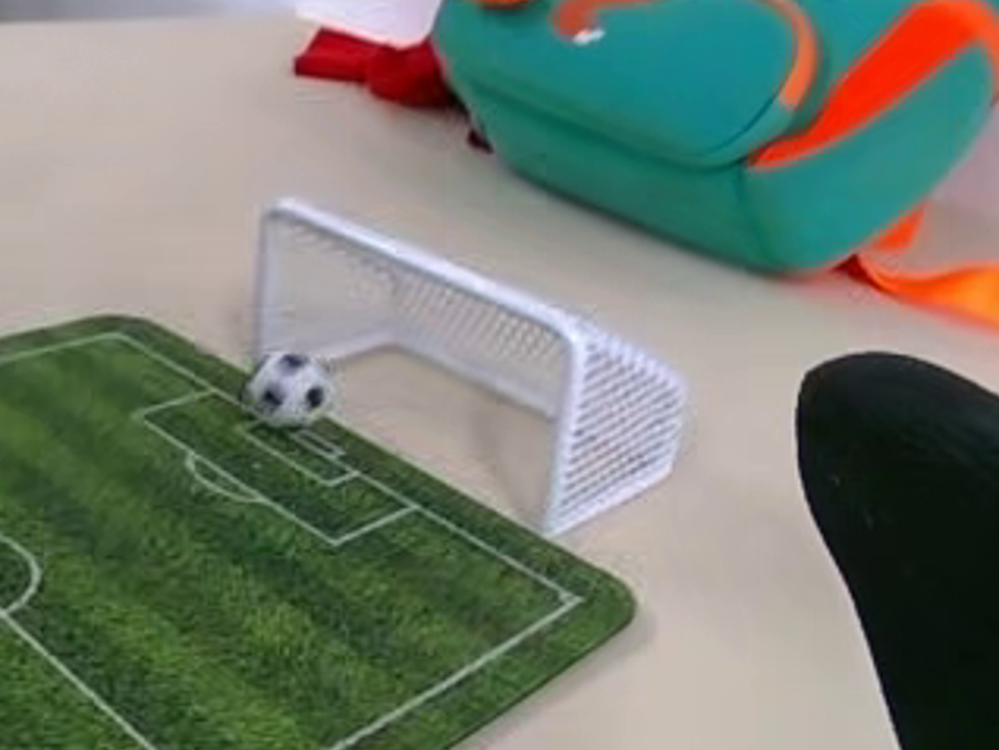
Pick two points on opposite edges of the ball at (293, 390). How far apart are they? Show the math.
Actual span ~ 2.4 cm
Edge pixels: (246, 390), (331, 390)
Span in the image = 331 - 246 = 85 px
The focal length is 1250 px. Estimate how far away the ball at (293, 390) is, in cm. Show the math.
Depth = focal length * actual span / span in the image = 1250 * 2.4 / 85 = 35.3 cm
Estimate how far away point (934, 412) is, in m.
0.084
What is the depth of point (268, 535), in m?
0.291
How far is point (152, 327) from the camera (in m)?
0.398
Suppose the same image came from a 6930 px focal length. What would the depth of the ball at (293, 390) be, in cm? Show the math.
Depth = focal length * actual span / span in the image = 6930 * 2.4 / 85 = 195.7 cm
